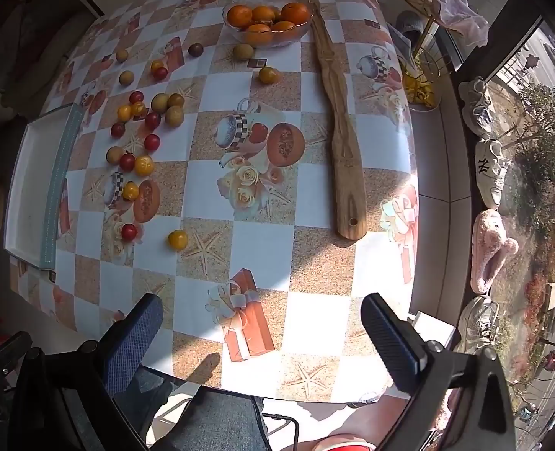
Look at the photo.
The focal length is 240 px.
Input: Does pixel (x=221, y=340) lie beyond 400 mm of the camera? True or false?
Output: false
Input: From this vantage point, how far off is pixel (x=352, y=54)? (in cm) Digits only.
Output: 24.8
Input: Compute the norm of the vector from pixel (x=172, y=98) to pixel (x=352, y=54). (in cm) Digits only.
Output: 24.9
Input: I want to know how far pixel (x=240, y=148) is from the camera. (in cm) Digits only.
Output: 25.1
